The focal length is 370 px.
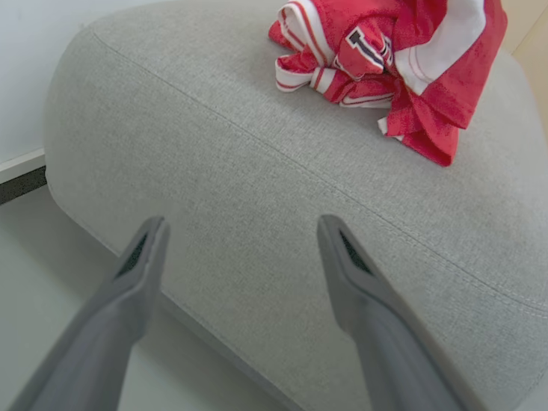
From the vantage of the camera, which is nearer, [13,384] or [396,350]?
[396,350]

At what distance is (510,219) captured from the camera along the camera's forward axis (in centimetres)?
31.7

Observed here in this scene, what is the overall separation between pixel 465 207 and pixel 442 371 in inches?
10.74

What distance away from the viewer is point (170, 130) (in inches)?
12.43

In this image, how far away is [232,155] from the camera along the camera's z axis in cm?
30.5

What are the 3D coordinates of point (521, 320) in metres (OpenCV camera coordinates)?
(0.180, 0.084, 0.284)

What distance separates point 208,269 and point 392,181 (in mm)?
181

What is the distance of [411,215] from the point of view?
293 mm

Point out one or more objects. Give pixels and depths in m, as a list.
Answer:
- seat [277, 160]: 0.301 m

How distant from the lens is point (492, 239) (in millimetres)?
298

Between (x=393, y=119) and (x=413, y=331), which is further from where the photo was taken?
(x=393, y=119)

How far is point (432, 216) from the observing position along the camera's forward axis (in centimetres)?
29.5

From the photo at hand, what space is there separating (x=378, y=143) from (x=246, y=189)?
0.392 ft

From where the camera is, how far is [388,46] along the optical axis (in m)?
0.288

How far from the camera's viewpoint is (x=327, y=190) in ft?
0.967

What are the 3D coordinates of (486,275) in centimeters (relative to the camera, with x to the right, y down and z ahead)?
(15.6, 5.1, 28.5)

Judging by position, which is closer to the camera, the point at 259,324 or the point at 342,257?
the point at 342,257

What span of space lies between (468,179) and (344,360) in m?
0.187
